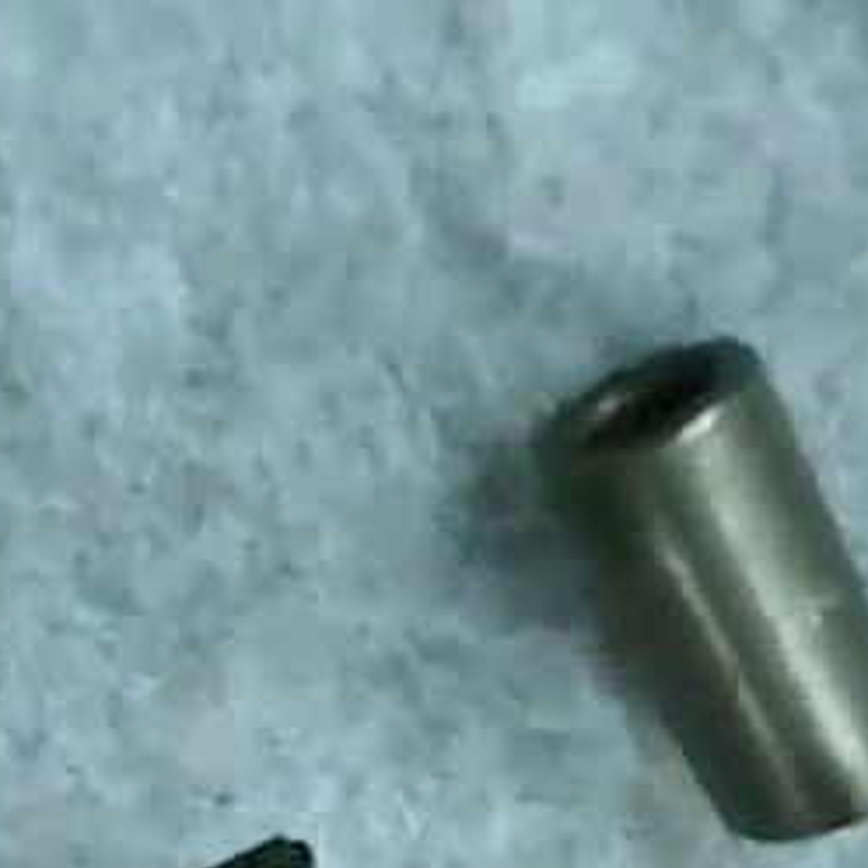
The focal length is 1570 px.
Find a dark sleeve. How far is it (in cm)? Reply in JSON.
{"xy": [736, 593], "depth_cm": 11.2}
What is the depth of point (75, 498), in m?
0.123
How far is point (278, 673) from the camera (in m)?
0.129
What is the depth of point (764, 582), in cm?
11.2
